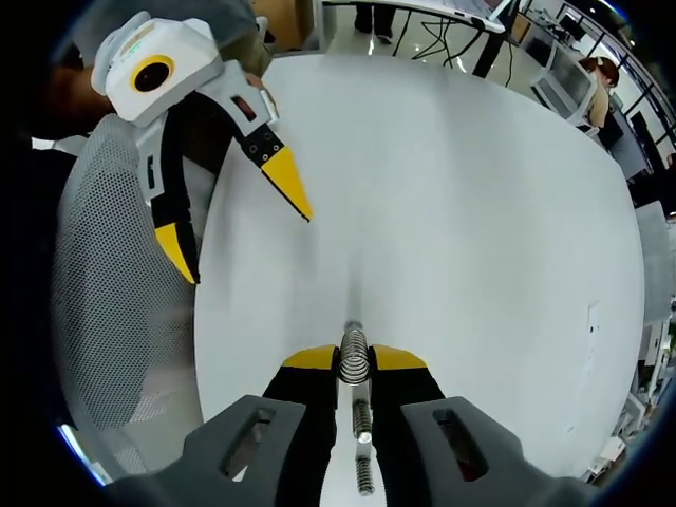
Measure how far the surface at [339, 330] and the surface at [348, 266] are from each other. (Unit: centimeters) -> Approximately 5.8 cm.
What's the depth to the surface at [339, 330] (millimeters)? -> Approximately 191 mm.
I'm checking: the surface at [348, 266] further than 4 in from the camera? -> Yep.
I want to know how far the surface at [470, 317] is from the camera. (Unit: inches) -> Approximately 7.6 in.
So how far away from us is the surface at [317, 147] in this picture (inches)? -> Approximately 9.3 in.
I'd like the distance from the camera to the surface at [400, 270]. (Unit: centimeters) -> Approximately 20.3 cm.
